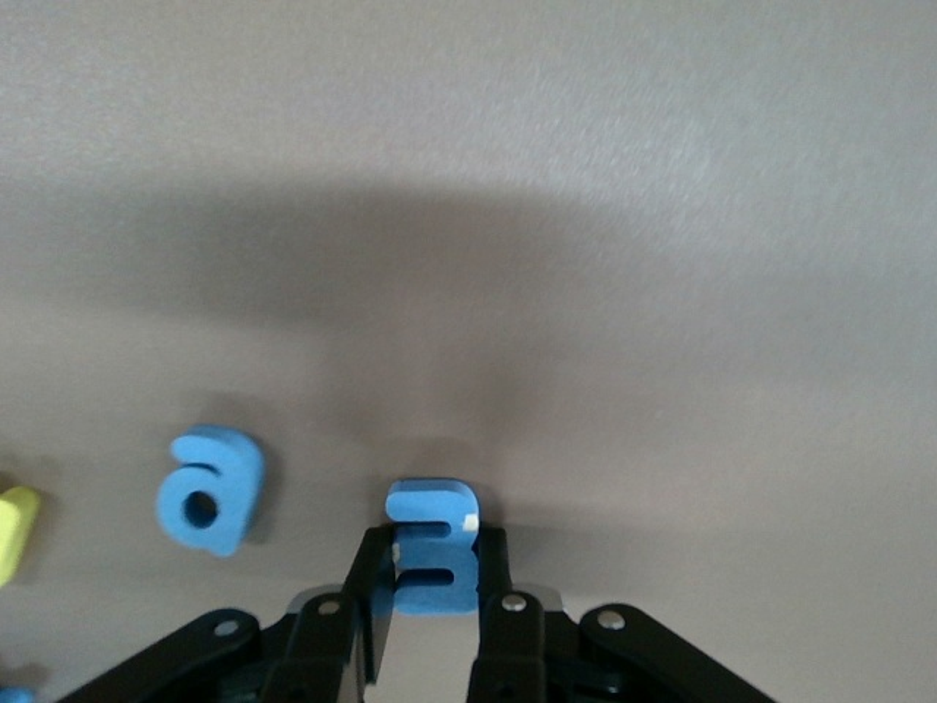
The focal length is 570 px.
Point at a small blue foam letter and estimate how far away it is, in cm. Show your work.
Position in the image: (207, 501)
Endpoints: (194, 547), (226, 428)
Span in the image = √((226 - 194)² + (547 - 428)²) = 123 px
True span ≈ 3.4 cm
Distance = focal length · true span / span in the image = 570 · 3.4 / 123 = 15.8 cm
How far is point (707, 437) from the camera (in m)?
0.147
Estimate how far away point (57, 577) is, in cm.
16.2
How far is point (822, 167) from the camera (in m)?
0.130
